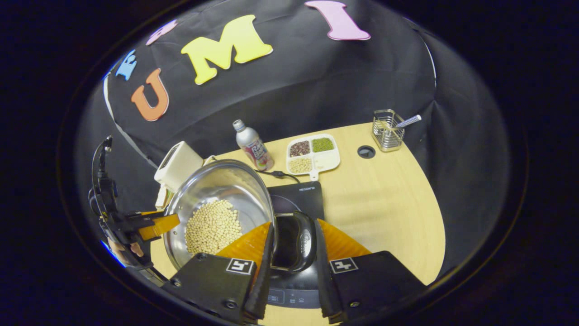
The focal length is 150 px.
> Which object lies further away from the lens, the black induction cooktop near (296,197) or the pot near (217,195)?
The black induction cooktop
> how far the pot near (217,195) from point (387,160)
42.7 centimetres
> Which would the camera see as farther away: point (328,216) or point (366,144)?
Point (366,144)
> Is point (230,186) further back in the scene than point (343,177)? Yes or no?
No
